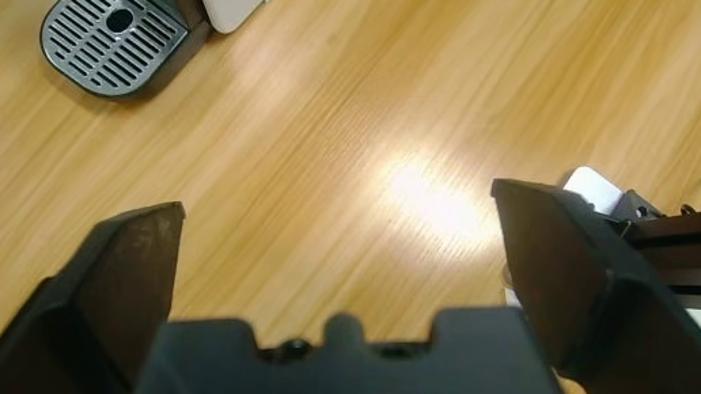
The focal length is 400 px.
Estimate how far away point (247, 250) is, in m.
0.30
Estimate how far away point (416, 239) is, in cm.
30.7
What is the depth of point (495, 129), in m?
0.32
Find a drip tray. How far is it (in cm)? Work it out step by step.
Position in the image: (108, 37)
Edge pixels: (59, 1), (154, 72)
Size in the image = √((154 − 59)² + (72 − 1)²) = 119 px
Actual size ≈ 8.4 cm
Depth = focal length × actual size / size in the image = 400 × 8.4 / 119 = 28.2 cm
